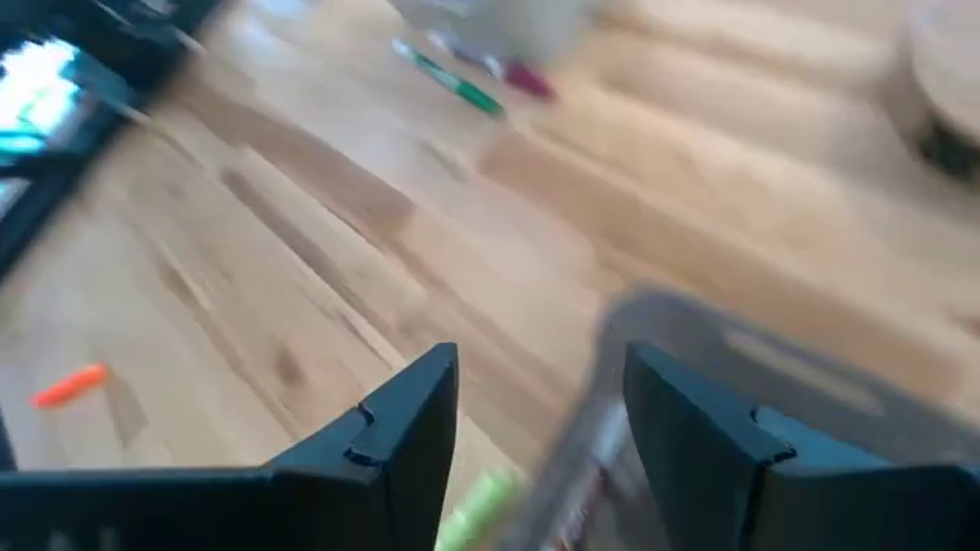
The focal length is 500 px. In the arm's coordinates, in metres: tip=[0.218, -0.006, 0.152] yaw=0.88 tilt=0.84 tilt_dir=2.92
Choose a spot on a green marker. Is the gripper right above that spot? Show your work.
Green marker: at (464, 89)
Spot straight below the gripper: (670, 420)
Gap right in the picture: about -0.124 m
Gap up in the picture: about 0.250 m
Picture right, in the arm's axes = (cos(yaw), sin(yaw)) = (cos(0.88), sin(0.88)) = (0.637, 0.771)
Picture up, in the arm's axes = (-sin(yaw), cos(yaw)) = (-0.771, 0.637)
Move = gap right * picture right + gap up * picture up = -0.124 * (0.637, 0.771) + 0.250 * (-0.771, 0.637) = (-0.272, 0.064) m
Target = tip + move = (0.218, -0.006) + (-0.272, 0.064) = (-0.054, 0.058) m
Length of the move = sqrt((-0.272)^2 + 0.064^2) = 0.279 m
Lined up (within 0.02 m)? 0.279 >= 0.02, so no
